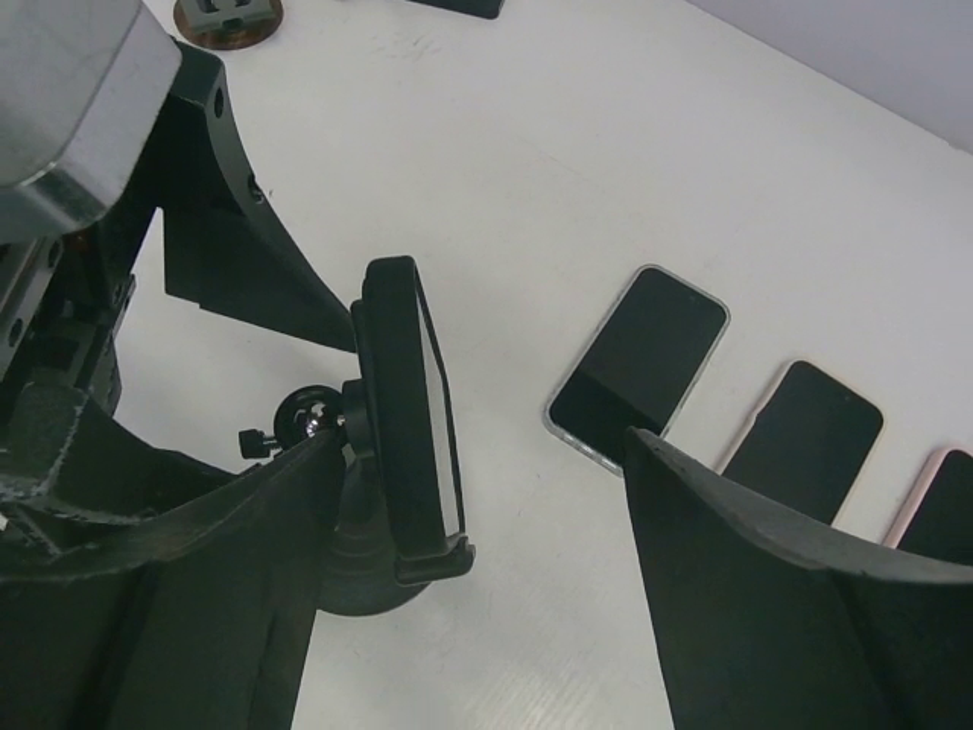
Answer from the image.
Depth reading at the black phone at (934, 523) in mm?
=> The photo places the black phone at (934, 523) at a depth of 366 millimetres.
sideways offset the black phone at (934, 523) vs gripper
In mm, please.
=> The lateral shift required before the jaws line up with the black phone at (934, 523) is 279 millimetres right.
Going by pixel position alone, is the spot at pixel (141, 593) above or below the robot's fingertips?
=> The spot at pixel (141, 593) appears below the robot's fingertips in the photo.
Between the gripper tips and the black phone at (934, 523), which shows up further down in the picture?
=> The black phone at (934, 523) is further down in the picture.
